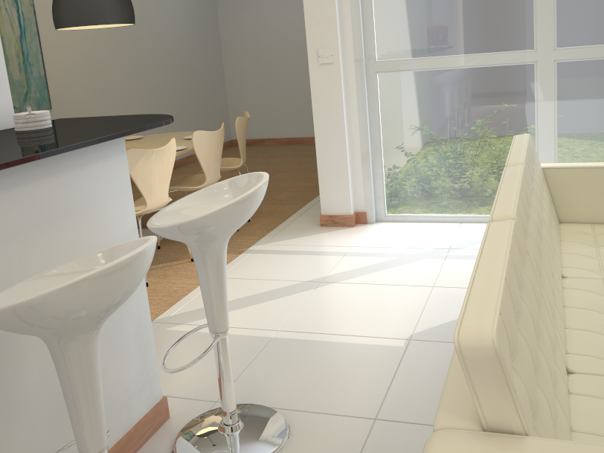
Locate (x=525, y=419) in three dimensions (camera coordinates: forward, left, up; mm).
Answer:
(1200, -404, -349)

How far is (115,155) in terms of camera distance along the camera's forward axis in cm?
242

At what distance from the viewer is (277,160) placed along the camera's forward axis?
8.54 m

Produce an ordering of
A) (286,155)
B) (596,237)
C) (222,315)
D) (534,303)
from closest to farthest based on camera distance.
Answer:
(534,303) < (222,315) < (596,237) < (286,155)

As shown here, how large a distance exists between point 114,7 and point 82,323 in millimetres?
3794

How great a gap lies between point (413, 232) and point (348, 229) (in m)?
0.53

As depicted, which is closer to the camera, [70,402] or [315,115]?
[70,402]

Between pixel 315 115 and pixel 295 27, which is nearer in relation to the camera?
pixel 315 115

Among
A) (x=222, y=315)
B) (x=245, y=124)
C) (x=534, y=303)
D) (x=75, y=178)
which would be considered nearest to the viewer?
(x=534, y=303)

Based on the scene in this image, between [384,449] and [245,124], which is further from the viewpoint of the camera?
[245,124]

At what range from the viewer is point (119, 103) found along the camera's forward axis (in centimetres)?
747

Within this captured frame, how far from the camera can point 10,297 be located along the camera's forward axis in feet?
5.60

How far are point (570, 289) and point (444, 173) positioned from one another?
2582mm

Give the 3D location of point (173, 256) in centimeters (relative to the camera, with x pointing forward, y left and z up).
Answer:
(494, 95, -22)

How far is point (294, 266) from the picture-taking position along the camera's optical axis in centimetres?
445

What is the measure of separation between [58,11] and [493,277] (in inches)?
170

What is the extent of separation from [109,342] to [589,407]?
1.60m

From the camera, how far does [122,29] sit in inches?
295

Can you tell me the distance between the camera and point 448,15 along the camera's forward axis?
467cm

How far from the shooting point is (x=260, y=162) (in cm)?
849

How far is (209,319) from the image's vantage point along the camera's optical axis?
2423mm

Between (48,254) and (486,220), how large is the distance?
3630 mm

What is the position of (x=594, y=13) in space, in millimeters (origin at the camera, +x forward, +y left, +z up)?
(4336, -1993, 1451)
